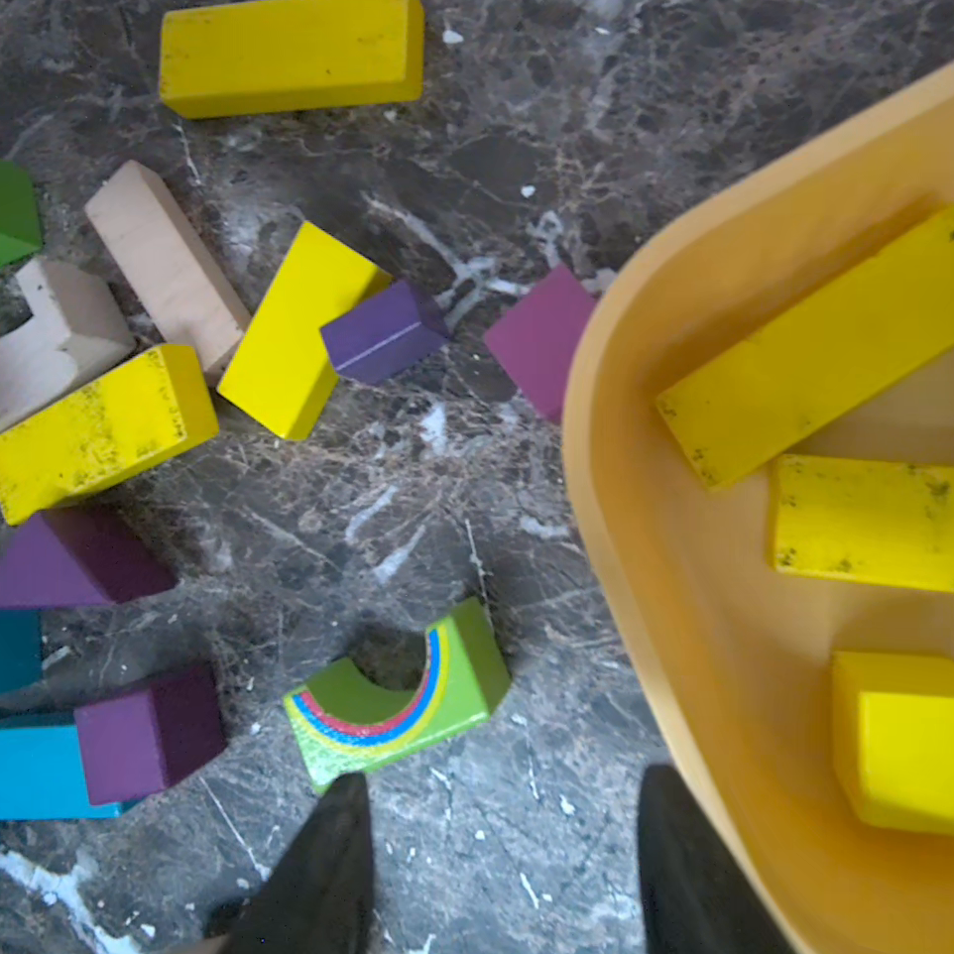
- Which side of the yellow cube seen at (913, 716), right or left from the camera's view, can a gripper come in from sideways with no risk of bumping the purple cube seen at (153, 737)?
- right
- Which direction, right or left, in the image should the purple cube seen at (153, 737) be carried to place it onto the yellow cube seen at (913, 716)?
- right
